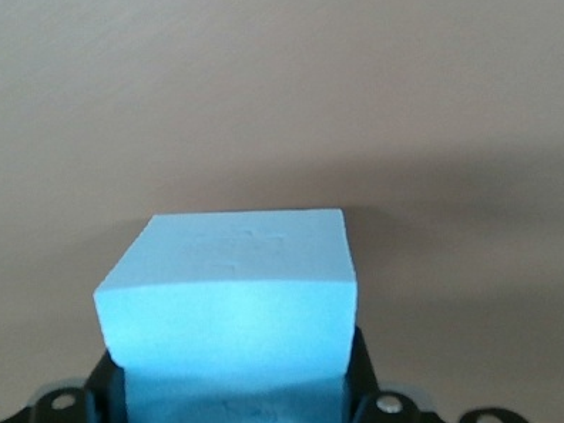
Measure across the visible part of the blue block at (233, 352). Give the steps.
True size: about 5.7 cm
Endpoints: (113, 356), (350, 349)
Size in the image = sqrt((350 - 113)^2 + (356 - 349)^2) = 237 px
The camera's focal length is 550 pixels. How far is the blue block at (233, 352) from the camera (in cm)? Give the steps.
Distance from the camera = focal length * true size / size in the image = 550 * 5.7 / 237 = 13.2 cm
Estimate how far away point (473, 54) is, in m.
0.199
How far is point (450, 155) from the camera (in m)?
0.203
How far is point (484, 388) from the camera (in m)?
0.213
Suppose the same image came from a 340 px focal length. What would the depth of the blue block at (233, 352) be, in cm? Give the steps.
Distance from the camera = focal length * true size / size in the image = 340 * 5.7 / 237 = 8.2 cm
